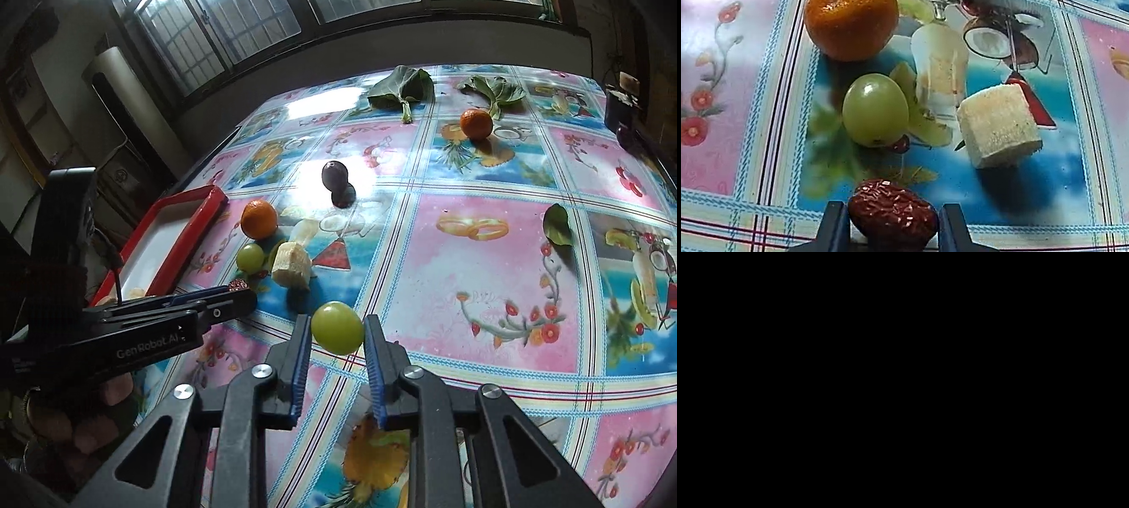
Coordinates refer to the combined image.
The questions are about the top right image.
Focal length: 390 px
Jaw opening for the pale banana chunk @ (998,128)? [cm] 3 cm.
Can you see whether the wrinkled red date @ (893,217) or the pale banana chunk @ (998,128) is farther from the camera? The pale banana chunk.
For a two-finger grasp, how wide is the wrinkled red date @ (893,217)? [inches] 1 in.
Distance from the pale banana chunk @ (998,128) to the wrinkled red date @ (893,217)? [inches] 2 in.
